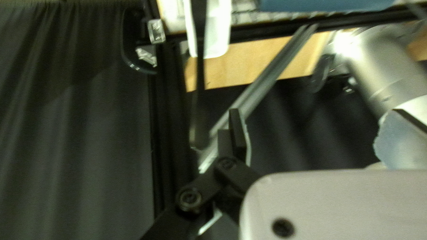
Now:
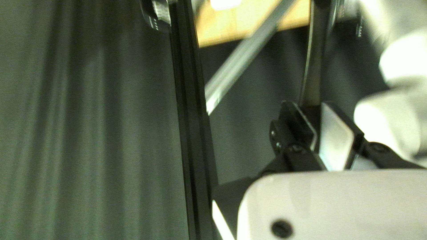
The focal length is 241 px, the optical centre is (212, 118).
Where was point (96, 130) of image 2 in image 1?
[48, 220]
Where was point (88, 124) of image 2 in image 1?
[39, 212]
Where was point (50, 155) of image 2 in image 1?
out of view
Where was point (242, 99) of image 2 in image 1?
hidden
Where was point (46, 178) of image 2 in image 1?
out of view
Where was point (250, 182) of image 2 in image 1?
on the gripper
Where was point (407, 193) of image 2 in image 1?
on the gripper
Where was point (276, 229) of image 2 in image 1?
on the gripper
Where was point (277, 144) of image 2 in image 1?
on the gripper
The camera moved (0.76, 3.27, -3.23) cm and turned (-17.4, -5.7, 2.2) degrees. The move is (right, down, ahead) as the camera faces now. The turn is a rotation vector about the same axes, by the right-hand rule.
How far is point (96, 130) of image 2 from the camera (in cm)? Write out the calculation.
In image 1: (48, 220)
Lens distortion: small
Without the rotation = (48, 220) rotated by (17.4, 5.7, -2.2) degrees = (94, 143)
Disparity in y = 143 − 130 = 13 px
Pixels from centre = 143 − 118 = 25 px
Depth = (focal length × move down − pixels from centre × move ahead) ÷ disparity = (241 × 3.27 − 25 × (-3.23)) ÷ 13 = (788.07 − (-80.75)) ÷ 13 = 868.82 ÷ 13 = 66.8 cm
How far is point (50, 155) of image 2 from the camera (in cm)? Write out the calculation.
In image 1: out of view, so can't triangulate
Depth ≈ 67.2 cm
